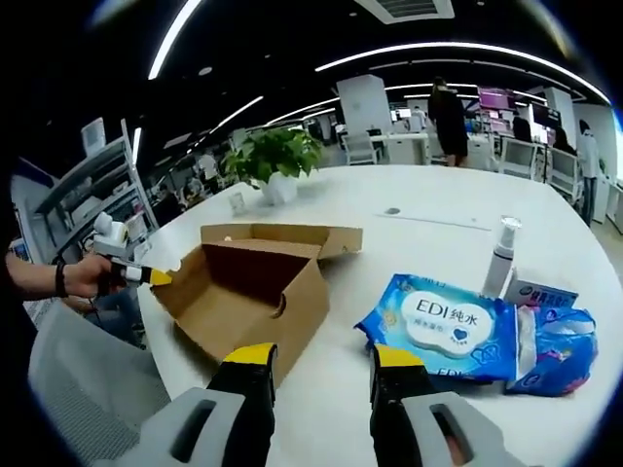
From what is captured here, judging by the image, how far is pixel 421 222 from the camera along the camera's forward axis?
0.426 m

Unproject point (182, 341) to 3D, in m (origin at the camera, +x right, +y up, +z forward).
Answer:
(-0.243, -0.160, 0.276)

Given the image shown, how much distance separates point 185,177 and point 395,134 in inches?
221.37

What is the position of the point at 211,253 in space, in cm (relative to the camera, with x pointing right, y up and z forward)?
(-22.2, -0.7, 37.9)

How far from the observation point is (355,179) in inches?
33.48

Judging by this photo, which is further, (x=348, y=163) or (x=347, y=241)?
(x=348, y=163)

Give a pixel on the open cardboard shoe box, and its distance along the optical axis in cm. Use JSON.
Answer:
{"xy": [255, 286], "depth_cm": 34.6}

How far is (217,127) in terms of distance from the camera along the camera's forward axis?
15.640ft

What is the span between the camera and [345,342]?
0.232 meters

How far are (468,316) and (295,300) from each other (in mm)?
191

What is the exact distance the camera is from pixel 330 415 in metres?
0.156

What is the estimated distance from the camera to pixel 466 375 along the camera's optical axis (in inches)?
4.98

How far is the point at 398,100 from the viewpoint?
14.985ft

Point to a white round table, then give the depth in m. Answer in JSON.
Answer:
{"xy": [410, 229], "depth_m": 0.414}

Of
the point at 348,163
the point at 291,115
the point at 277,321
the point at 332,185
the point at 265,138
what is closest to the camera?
the point at 277,321

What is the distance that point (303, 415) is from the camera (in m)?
0.160

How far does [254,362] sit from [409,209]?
510 millimetres

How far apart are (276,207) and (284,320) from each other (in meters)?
0.610

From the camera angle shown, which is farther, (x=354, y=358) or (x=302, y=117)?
(x=302, y=117)
